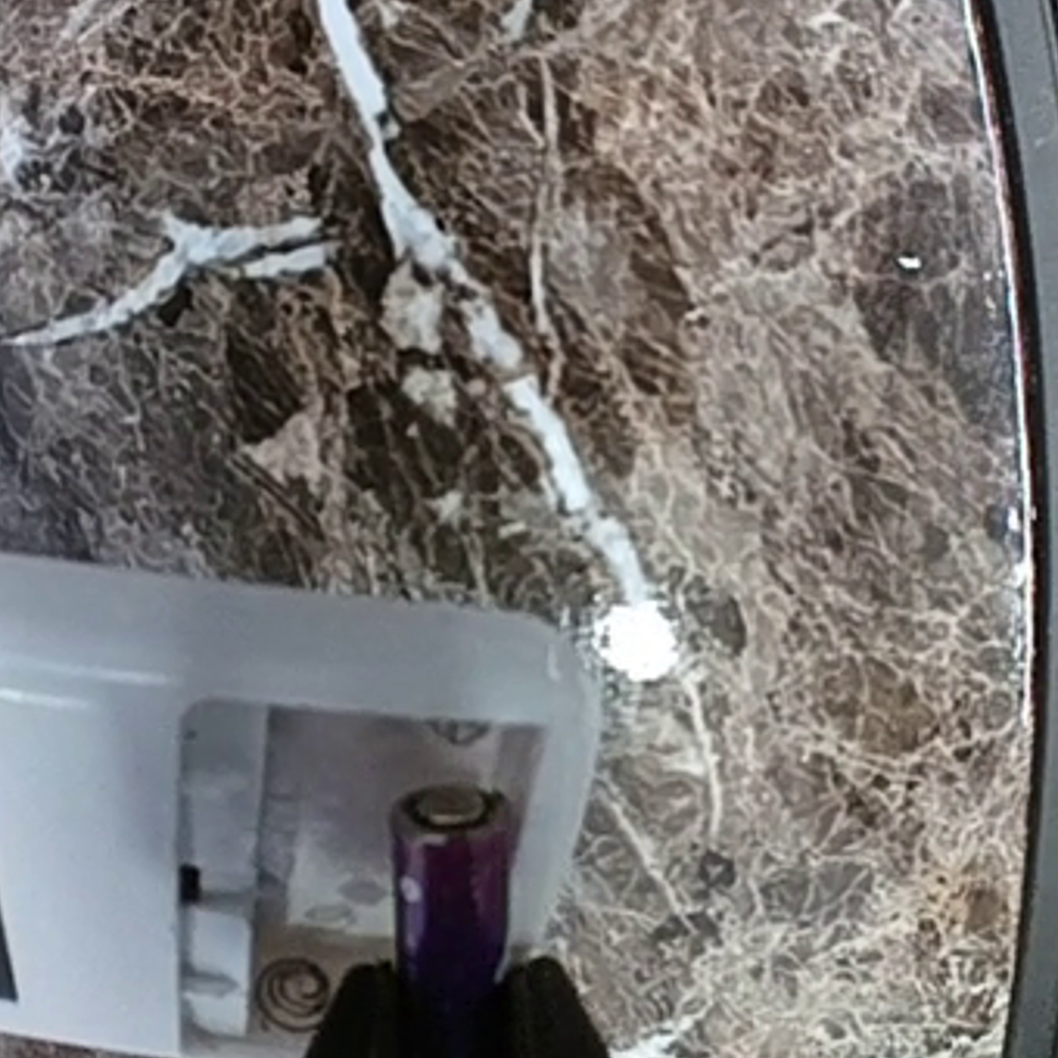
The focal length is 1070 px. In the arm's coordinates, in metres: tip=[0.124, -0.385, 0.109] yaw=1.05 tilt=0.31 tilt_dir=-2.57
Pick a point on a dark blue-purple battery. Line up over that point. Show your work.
Dark blue-purple battery: at (452, 829)
Where the gripper would land: (456, 1002)
Offset right in the image: about 0.002 m
Offset up in the image: about 0.027 m
Image right, in the arm's axes = (cos(yaw), sin(yaw)) = (cos(1.05), sin(1.05)) = (0.498, 0.867)
Image up, in the arm's axes = (-sin(yaw), cos(yaw)) = (-0.867, 0.498)
Move = offset right * image right + offset up * image up = 0.002 * (0.498, 0.867) + 0.027 * (-0.867, 0.498) = (-0.022, 0.015) m
New position = tip + move = (0.124, -0.385) + (-0.022, 0.015) = (0.102, -0.370) m
Length of the move = sqrt((-0.022)^2 + 0.015^2) = 0.027 m
Lined up already (within 0.02 m)? 0.027 >= 0.02, so no
